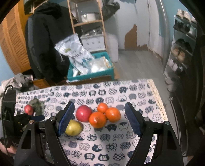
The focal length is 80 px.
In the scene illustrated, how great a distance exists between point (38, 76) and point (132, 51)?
1670mm

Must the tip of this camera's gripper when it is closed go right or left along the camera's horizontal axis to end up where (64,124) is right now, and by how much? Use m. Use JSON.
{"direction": "left", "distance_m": 0.038}

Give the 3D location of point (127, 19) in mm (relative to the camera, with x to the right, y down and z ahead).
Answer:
(532, -1166, 1046)

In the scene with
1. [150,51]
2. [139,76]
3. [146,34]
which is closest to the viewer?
[139,76]

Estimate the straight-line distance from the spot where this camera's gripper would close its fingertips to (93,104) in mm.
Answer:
252

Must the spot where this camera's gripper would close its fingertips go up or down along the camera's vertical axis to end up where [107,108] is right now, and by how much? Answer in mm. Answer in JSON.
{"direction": "down", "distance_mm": 70}

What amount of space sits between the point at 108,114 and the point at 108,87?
156mm

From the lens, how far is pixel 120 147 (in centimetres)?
21.0

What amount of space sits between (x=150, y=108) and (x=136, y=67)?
0.938 metres

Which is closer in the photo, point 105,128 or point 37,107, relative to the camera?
point 105,128

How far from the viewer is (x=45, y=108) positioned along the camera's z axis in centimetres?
34.7

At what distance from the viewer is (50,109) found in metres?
0.346

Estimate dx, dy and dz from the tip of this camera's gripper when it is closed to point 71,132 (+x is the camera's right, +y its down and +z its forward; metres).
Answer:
(-0.102, 0.149, 0.109)

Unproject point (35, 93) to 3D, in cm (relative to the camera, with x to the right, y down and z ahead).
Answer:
(-49.2, 8.5, 45.9)

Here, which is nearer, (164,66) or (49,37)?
(49,37)

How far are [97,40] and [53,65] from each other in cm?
47.8

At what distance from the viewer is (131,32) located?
1.233 metres

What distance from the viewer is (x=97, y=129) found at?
284 mm

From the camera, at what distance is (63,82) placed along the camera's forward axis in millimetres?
929

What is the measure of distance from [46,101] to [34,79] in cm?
84.4

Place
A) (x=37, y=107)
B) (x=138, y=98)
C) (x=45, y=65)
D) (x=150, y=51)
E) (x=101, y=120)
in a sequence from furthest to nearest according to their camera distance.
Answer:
(x=150, y=51)
(x=45, y=65)
(x=37, y=107)
(x=138, y=98)
(x=101, y=120)

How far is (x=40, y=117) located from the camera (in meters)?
0.183

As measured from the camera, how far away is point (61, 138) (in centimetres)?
25.1

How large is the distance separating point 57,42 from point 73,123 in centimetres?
62.0

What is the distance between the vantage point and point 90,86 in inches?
16.58

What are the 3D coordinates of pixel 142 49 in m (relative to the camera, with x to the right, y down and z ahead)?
(0.980, -0.735, 1.463)

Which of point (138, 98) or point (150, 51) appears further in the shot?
point (150, 51)
